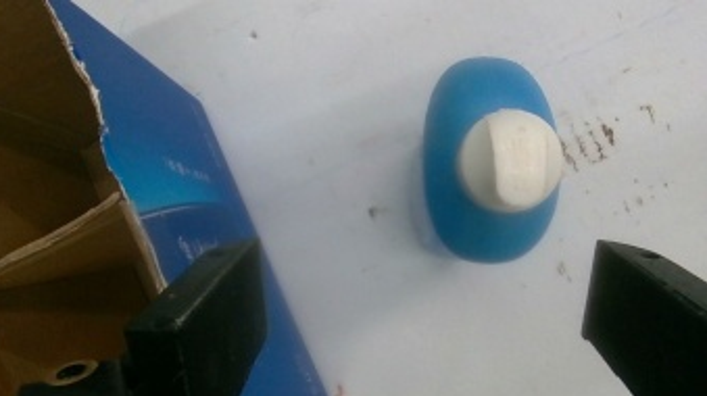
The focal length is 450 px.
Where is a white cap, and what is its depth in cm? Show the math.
Position in the image: (509, 161)
Opposite edges: (472, 199), (547, 123)
Span in pixels = sqrt((547 - 472)^2 + (199 - 123)^2) = 107 px
Physical span: about 3.3 cm
Depth = focal length * physical span / span in pixels = 450 * 3.3 / 107 = 13.9 cm
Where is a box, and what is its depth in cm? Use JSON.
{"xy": [88, 188], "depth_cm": 32.0}
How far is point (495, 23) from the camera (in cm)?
32.5
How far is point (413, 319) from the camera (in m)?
0.34
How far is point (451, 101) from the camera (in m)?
0.17
